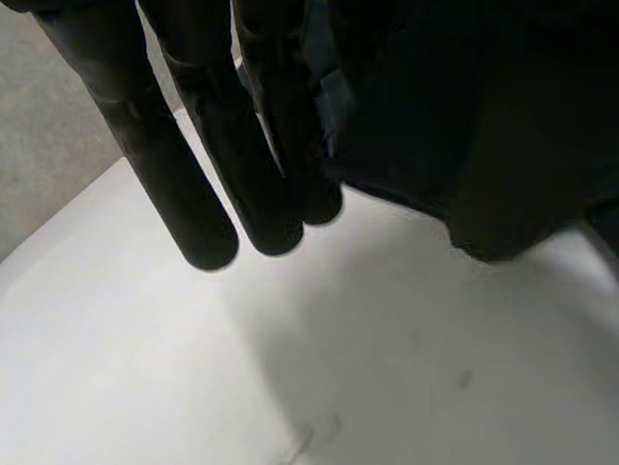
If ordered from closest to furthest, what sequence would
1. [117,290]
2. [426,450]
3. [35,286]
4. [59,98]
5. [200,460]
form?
1. [426,450]
2. [200,460]
3. [117,290]
4. [35,286]
5. [59,98]

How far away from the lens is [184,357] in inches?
8.50

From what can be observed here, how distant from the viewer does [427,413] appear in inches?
4.94

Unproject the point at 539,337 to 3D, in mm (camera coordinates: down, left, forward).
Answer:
(26, -58, 123)

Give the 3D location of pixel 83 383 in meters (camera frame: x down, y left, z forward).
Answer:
(0.075, 0.112, 0.256)

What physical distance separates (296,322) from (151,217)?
0.234 m

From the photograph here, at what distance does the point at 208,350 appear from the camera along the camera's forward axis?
20.9cm

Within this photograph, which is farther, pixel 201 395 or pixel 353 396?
pixel 201 395

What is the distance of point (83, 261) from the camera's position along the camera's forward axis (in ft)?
1.363

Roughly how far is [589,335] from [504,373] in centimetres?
2.2

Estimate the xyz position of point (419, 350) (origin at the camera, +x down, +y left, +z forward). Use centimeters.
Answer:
(3.4, -3.2, 14.2)

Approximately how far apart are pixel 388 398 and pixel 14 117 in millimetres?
604

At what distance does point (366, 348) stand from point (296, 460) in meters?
0.039

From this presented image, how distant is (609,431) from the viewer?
0.319 ft

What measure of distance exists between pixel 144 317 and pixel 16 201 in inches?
17.68

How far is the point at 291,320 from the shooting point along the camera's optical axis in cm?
19.0

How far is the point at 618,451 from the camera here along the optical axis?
94 millimetres

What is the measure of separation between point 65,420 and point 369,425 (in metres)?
0.171

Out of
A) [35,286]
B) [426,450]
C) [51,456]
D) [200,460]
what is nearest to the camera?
[426,450]

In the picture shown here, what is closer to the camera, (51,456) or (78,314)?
(51,456)

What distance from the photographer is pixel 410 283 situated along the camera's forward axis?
0.165m

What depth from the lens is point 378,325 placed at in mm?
160

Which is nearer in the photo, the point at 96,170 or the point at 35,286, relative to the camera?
the point at 35,286
